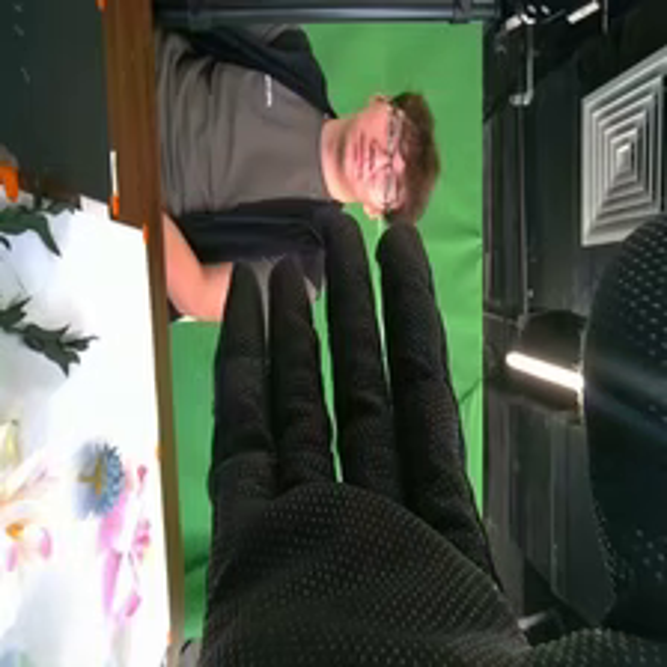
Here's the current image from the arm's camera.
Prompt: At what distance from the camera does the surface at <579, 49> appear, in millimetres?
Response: 1914

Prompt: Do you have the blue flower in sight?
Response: Yep

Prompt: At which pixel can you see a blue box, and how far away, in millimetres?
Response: Not in view

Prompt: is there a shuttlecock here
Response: Nope

